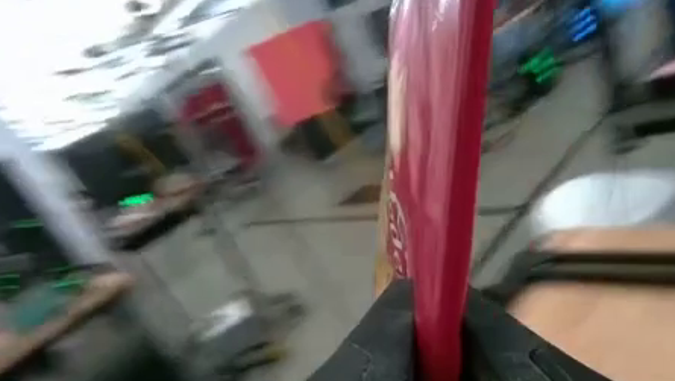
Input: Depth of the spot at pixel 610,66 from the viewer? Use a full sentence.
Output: Measured from the camera, the spot at pixel 610,66 is 1.04 meters away.
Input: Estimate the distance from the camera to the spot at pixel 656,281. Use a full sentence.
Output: The depth at the spot at pixel 656,281 is 0.71 meters.
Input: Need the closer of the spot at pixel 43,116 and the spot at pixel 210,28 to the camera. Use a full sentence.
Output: Between the spot at pixel 43,116 and the spot at pixel 210,28, the lens is nearest to the spot at pixel 43,116.
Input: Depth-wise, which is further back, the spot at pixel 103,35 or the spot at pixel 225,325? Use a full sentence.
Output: In this photo, of the spot at pixel 103,35 and the spot at pixel 225,325, the more distant one is the spot at pixel 103,35.
